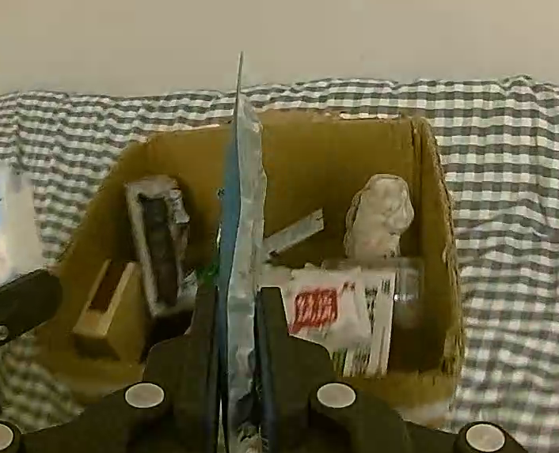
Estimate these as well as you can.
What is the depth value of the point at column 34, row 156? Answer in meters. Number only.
0.576
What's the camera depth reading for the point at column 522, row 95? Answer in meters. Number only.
0.444
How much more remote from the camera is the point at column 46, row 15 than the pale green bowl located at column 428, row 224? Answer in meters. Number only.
not in this picture
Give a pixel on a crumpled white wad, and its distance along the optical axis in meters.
column 384, row 218, 0.402m
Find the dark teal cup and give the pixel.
dark teal cup not found
